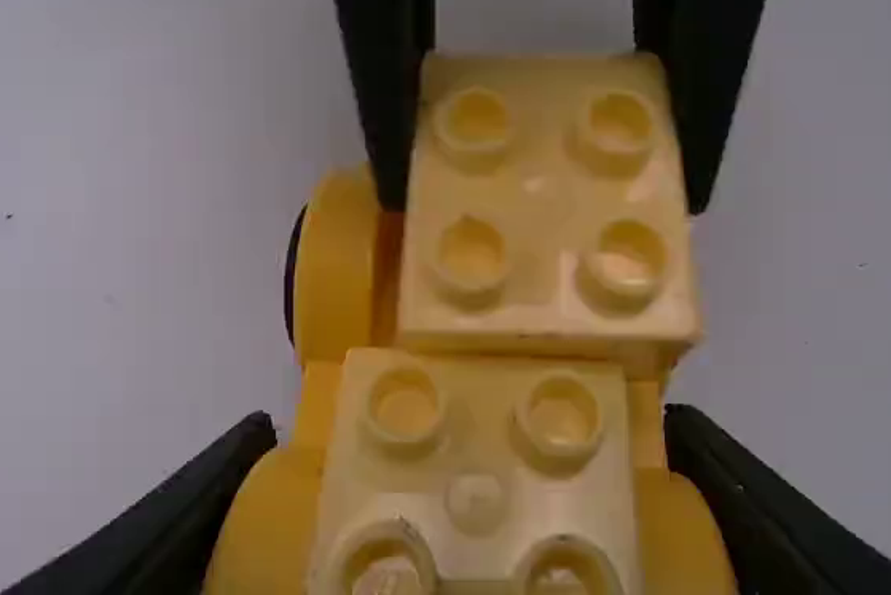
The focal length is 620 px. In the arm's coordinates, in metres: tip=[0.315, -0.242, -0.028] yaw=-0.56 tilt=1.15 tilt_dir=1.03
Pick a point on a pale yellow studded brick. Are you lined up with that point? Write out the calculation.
Pale yellow studded brick: pixel (480, 444)
Where the gripper would land if it went straight down: (471, 444)
Error right in the image ≈ 0.003 m
Error up in the image ≈ -0.010 m
Image right, in the arm's axes = (cos(yaw), sin(yaw)) = (cos(-0.56), sin(-0.56)) = (0.847, -0.531)
Image up, in the arm's axes = (-sin(yaw), cos(yaw)) = (0.531, 0.847)
Move = error right * image right + error up * image up = 0.003 * (0.847, -0.531) + (-0.010) * (0.531, 0.847) = (-0.003, -0.010) m
Target = tip + move = (0.315, -0.242) + (-0.003, -0.010) = (0.312, -0.252) m
Length of the move = sqrt((-0.003)^2 + (-0.010)^2) = 0.010 m
Lined up (within 0.02 m)? 0.010 < 0.02, so yes
